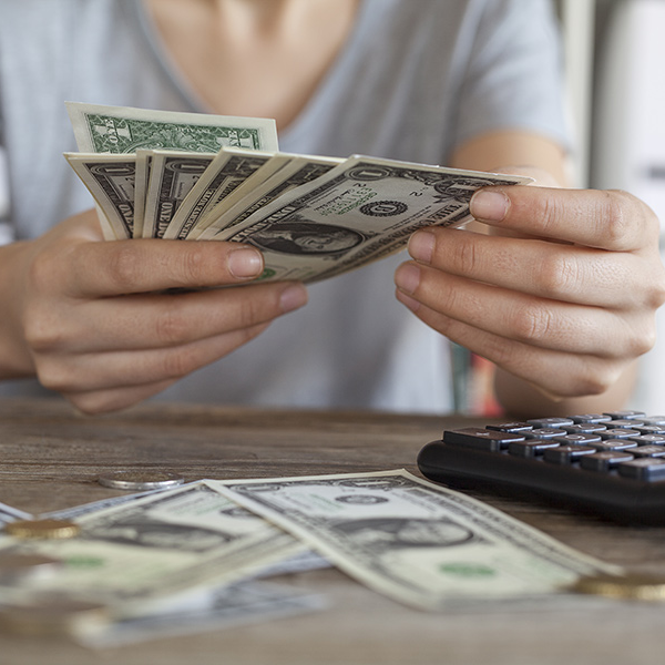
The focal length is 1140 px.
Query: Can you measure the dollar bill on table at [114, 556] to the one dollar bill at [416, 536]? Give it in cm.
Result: Roughly 9.0 cm
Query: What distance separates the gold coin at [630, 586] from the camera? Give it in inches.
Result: Roughly 11.7 in
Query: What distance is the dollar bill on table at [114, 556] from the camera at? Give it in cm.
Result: Roughly 30.9 cm
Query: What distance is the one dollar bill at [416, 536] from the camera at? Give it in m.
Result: Roughly 0.336 m
